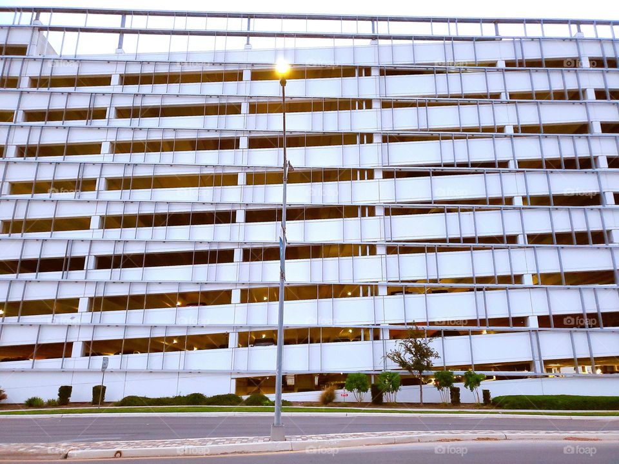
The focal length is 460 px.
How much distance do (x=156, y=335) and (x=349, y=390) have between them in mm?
13117

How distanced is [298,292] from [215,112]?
15.6 metres

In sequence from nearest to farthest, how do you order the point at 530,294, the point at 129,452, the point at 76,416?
the point at 129,452, the point at 76,416, the point at 530,294

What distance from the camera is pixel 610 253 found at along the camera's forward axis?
31.3 metres

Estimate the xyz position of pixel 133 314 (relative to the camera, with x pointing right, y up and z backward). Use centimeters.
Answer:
(-1165, -549, -3039)

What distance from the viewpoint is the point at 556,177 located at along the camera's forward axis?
32.9 metres

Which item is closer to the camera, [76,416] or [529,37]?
[76,416]

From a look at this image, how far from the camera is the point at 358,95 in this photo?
34.9 metres

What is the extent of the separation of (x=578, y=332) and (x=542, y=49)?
71.7 feet

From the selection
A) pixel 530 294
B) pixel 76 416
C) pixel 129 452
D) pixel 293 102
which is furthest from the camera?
pixel 293 102

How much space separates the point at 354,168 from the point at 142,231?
51.7 feet

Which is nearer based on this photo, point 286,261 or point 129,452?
point 129,452

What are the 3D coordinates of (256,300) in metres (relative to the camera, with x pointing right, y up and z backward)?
(-3.62, -4.73, -31.61)

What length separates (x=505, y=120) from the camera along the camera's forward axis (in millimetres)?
34281

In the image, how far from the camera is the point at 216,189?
33.1 meters

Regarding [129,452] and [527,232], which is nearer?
[129,452]

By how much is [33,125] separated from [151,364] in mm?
20358

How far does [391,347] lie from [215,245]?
13662mm

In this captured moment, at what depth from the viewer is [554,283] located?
111 ft

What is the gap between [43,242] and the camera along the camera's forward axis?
31875 mm

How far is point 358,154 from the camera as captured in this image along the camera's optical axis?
110 feet

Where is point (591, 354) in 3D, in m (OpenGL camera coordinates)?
(17.95, -7.78, -29.17)

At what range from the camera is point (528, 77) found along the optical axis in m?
35.2
